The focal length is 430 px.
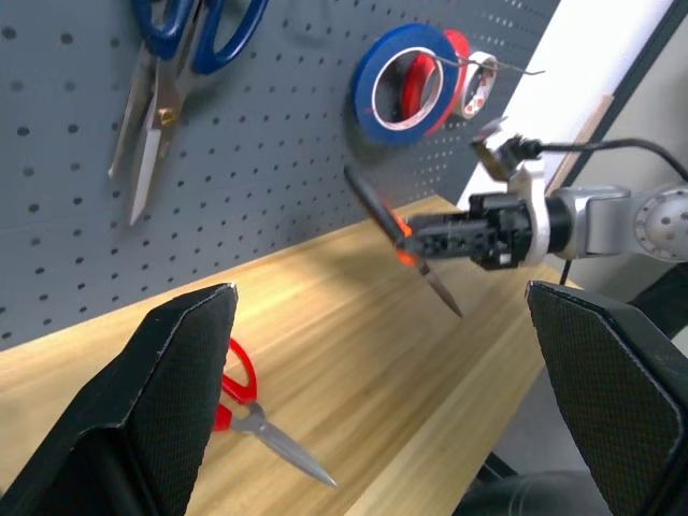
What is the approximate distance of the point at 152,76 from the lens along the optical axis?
0.248 metres

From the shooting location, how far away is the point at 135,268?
0.340 meters

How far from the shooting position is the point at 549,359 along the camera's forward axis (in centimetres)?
9.5

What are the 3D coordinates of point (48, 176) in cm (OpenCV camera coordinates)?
(-17.3, -5.1, 24.8)

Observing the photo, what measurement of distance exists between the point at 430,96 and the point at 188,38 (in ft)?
0.955

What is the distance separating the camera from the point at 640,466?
6.4 centimetres

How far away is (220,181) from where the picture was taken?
1.153 feet

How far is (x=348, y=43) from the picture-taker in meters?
0.365

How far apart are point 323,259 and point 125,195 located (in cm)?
24.2

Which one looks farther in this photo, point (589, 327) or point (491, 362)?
point (491, 362)

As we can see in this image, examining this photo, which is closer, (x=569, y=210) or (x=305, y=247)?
(x=569, y=210)

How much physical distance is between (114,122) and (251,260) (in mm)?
218

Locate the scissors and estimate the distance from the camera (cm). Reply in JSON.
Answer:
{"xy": [232, 387], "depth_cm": 32.7}

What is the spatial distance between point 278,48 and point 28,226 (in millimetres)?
209

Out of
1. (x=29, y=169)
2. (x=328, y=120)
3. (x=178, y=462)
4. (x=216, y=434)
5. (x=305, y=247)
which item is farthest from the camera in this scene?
(x=305, y=247)

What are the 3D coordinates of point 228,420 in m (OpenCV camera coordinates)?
(-0.082, 0.115, 0.305)

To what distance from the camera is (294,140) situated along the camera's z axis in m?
0.388

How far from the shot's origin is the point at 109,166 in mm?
272
